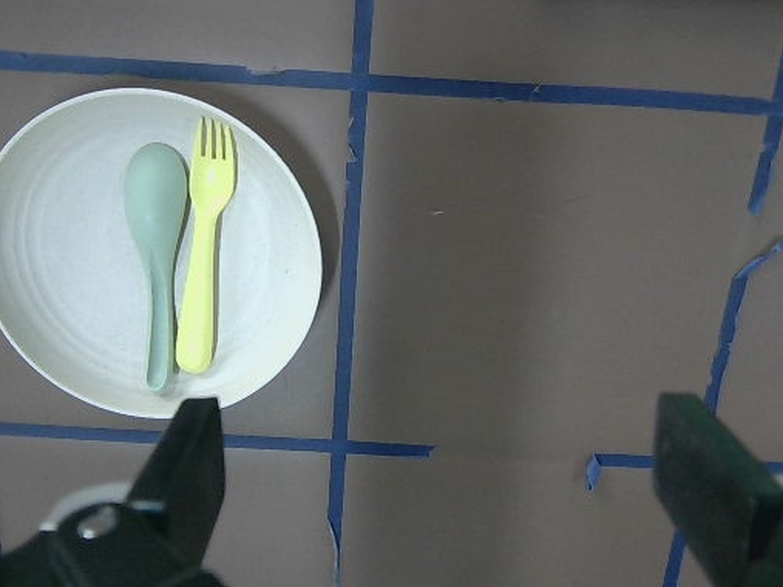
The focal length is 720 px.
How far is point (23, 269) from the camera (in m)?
0.428
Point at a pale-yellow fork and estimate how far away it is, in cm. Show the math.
Position in the image: (203, 258)
Edges: (198, 373), (217, 121)
Apparent span = sqrt((217 - 198)^2 + (373 - 121)^2) = 253 px
Actual span: about 15.6 cm
Distance from the camera = focal length * actual span / apparent span = 720 * 15.6 / 253 = 44.4 cm
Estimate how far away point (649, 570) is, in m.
0.506
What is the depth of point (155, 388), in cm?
44.6
